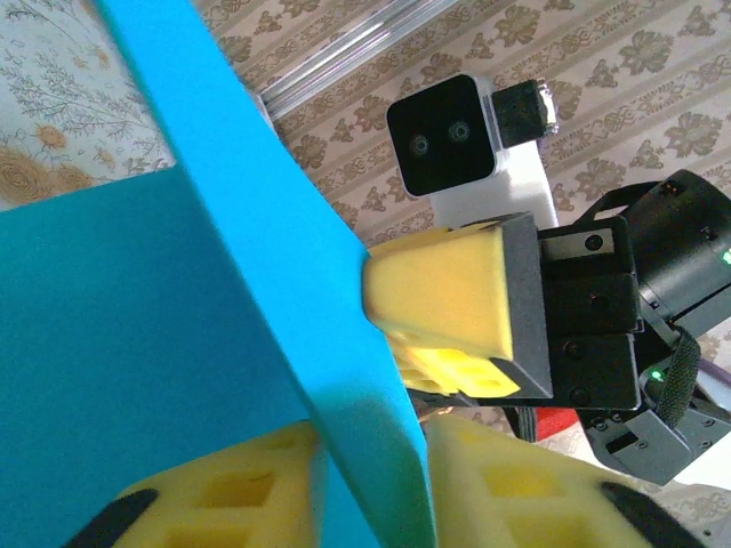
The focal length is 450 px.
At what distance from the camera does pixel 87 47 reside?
16.27 inches

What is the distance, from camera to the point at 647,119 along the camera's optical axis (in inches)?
25.39

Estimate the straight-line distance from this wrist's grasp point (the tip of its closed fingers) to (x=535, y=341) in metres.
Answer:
0.059

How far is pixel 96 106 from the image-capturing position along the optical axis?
1.276 feet

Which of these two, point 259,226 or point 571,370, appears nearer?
point 259,226

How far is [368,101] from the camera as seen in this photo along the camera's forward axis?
2.577 feet

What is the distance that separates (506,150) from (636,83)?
0.627m

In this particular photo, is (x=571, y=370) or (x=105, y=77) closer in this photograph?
(x=571, y=370)

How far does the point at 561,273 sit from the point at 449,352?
72 mm

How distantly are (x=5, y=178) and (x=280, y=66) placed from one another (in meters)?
0.565

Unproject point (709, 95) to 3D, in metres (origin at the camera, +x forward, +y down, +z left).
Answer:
(0.619, -0.252, -0.479)

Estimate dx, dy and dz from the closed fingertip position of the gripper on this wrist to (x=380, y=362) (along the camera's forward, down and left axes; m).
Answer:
(0.009, -0.014, -0.001)

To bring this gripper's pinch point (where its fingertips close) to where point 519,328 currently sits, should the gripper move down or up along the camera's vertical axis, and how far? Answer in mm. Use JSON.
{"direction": "up", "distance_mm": 20}

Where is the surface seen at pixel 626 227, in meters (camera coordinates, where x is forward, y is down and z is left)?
(0.156, -0.017, -0.091)

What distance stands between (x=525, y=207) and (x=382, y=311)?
106 mm

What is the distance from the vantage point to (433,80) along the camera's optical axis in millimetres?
748

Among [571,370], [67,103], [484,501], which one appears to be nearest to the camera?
[484,501]

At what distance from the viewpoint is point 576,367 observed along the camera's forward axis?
0.148m

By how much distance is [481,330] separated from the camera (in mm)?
109

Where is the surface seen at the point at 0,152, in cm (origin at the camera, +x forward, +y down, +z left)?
(28.8, -8.0, 24.1)

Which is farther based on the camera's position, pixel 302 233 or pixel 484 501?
pixel 302 233

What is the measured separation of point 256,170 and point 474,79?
4.68 inches

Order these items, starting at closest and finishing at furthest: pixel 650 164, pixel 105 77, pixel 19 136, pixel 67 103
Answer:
pixel 19 136
pixel 67 103
pixel 105 77
pixel 650 164

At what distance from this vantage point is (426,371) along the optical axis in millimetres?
129

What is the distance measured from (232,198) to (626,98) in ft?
2.465

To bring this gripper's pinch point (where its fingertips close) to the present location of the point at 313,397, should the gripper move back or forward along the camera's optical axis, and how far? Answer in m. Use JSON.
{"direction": "back", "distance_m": 0.018}

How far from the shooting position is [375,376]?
9.7 centimetres
